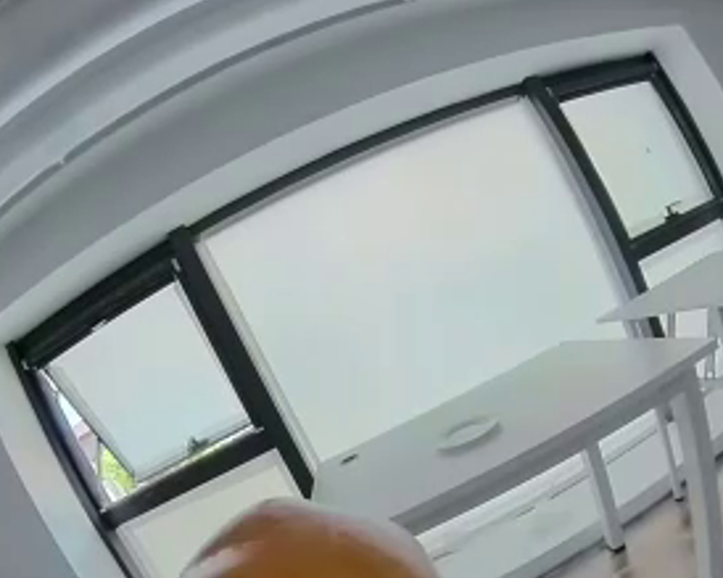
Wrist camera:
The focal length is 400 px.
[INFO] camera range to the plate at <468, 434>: 2.7 ft
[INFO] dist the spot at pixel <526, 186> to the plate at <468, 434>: 4.3 ft
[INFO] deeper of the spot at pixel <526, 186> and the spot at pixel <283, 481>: the spot at pixel <526, 186>
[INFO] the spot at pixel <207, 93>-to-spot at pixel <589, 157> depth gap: 1.3 ft
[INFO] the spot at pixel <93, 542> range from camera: 3.8 ft
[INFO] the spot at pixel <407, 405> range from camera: 5.1 ft
